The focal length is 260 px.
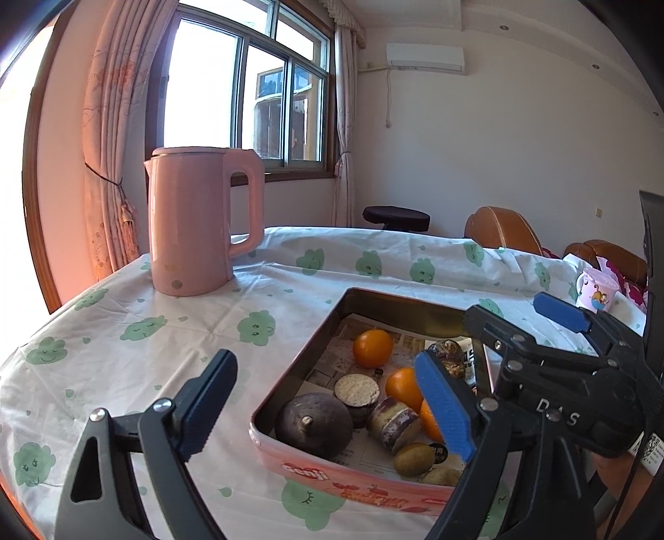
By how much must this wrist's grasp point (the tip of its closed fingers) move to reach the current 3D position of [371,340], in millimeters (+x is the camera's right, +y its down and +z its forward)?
(42, 16, 91)

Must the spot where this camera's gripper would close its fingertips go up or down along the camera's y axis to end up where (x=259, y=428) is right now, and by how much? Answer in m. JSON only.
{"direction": "down", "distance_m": 0.051}

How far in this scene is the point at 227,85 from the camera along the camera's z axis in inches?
41.11

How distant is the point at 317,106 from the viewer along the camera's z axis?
6.270ft

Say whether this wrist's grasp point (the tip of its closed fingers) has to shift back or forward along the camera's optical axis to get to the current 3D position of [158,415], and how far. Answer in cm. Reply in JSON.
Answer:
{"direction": "back", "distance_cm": 7.0}

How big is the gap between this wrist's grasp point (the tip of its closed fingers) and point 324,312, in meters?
0.185

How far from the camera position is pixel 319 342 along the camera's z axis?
220mm

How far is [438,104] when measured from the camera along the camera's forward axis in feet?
5.994

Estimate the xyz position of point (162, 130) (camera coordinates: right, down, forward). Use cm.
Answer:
(-69.5, -66.0, 77.3)

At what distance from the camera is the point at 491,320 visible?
118 mm

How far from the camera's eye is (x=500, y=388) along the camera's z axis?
78mm

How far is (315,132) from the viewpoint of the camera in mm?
2020

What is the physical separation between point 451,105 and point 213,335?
8.839ft

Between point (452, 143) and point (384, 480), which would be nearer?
point (384, 480)

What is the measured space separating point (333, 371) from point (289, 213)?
65.82 inches

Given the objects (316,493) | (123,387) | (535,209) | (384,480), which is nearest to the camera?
(384,480)

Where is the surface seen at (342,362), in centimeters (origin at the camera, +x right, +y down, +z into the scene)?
(1.7, 7.5, 23.6)

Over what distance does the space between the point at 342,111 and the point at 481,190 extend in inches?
59.21

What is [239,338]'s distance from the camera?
0.259m

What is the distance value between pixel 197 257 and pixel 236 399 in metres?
0.222

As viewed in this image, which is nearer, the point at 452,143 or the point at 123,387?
the point at 123,387

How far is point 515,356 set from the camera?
0.276ft

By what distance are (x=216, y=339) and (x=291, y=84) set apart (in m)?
1.952

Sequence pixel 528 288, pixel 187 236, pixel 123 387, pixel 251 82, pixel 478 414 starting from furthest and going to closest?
pixel 251 82 > pixel 528 288 > pixel 187 236 > pixel 123 387 > pixel 478 414

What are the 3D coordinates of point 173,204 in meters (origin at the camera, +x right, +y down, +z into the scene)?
(-0.205, -0.109, 0.288)

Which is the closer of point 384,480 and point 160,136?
point 384,480

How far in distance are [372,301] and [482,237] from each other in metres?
1.601
